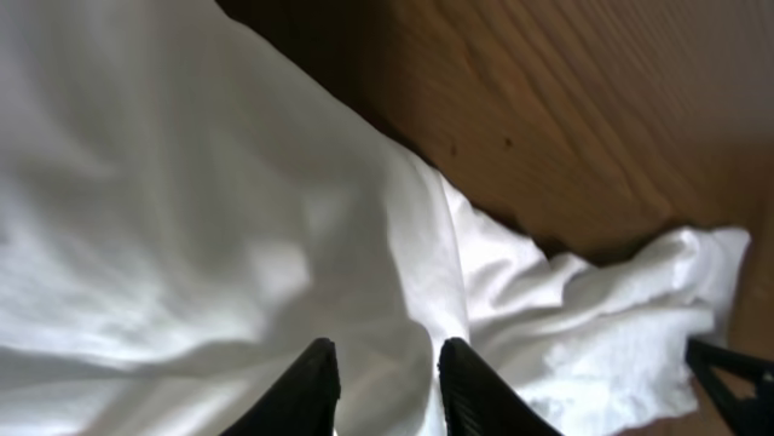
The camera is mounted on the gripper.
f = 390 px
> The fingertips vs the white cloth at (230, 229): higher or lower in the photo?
Lower.
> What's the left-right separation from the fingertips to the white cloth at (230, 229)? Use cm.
5.4 centimeters left.
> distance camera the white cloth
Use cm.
13.5 centimeters.
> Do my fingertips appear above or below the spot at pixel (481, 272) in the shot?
Below.
